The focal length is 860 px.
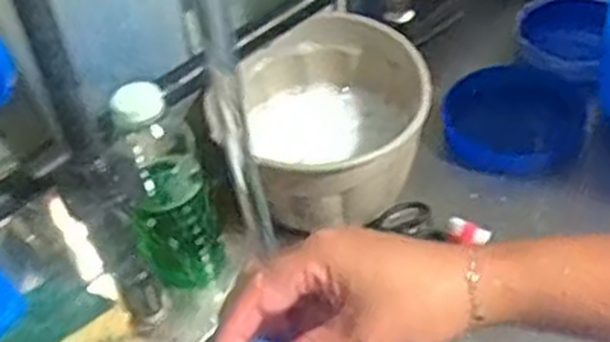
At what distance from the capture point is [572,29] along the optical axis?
2.684 feet

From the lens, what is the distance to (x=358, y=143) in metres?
0.71

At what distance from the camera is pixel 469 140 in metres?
0.72

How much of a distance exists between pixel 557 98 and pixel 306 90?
8.82 inches

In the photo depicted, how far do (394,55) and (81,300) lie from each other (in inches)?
12.20

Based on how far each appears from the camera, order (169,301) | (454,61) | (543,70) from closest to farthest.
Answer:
1. (169,301)
2. (543,70)
3. (454,61)

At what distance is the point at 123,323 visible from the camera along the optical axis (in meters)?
0.64

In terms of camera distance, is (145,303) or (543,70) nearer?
(145,303)

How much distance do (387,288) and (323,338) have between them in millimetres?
40

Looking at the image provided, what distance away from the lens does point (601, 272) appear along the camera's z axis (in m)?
0.37

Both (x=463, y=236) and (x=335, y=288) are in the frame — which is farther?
(x=463, y=236)

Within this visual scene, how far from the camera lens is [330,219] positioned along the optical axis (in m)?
0.66

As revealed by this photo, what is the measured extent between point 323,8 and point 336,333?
1.279 feet

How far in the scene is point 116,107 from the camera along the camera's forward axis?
0.57 metres

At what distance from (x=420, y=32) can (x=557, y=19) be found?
0.15 meters

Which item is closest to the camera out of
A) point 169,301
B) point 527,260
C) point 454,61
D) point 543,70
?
point 527,260

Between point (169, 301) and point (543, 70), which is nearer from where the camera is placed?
point (169, 301)

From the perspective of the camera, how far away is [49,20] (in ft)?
1.55

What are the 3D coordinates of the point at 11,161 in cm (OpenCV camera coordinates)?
(-24.6, -0.8, 74.4)

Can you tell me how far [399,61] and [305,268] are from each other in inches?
13.26

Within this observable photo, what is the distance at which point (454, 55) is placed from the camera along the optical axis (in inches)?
36.17

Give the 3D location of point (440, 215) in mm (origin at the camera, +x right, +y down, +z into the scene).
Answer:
(111, 36, 699)

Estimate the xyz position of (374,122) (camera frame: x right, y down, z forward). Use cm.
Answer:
(5.8, -4.1, 71.3)
